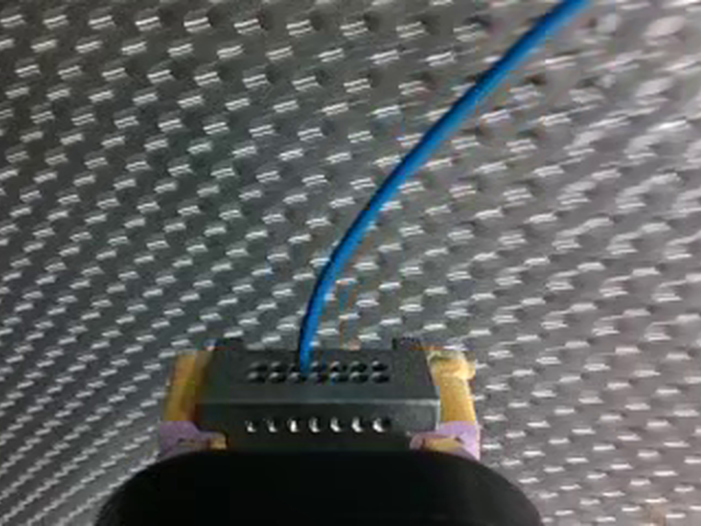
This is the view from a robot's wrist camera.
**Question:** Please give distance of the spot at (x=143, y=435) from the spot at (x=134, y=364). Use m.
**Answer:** 0.057 m

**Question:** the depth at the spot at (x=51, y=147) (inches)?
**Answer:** 11.4 in

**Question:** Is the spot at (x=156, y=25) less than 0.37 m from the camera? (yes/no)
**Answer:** Yes

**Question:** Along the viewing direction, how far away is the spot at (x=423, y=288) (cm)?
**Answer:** 29.4 cm

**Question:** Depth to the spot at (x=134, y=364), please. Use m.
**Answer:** 0.356 m

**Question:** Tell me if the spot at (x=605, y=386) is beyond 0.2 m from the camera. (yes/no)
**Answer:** Yes

